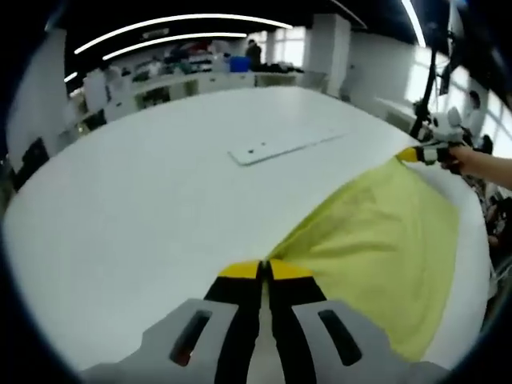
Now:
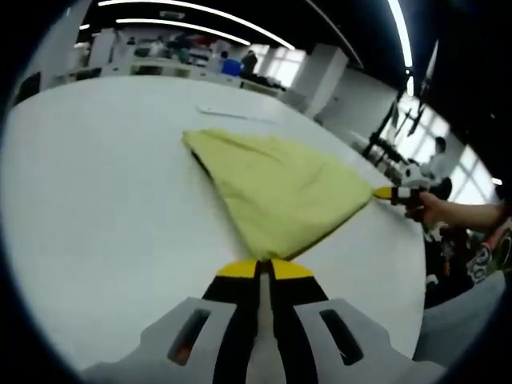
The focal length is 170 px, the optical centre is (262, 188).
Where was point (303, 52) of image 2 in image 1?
[303, 28]
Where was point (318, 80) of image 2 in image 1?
[329, 52]
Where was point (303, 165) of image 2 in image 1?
[403, 225]
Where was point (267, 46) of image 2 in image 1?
[264, 32]
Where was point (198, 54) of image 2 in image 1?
[200, 59]
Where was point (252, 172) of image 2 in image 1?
[368, 298]
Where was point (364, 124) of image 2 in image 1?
[387, 87]
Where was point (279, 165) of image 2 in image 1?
[387, 252]
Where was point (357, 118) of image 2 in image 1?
[379, 81]
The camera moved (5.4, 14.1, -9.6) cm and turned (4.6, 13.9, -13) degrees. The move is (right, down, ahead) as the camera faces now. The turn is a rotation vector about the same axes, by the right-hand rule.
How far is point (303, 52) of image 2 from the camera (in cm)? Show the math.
Match in image 1: (303, 28)
Lens distortion: too large to triangulate
Depth by eye ≈ 389.1 cm
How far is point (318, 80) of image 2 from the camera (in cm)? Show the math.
Match in image 1: (329, 52)
Lens distortion: too large to triangulate
Depth by eye ≈ 336.0 cm
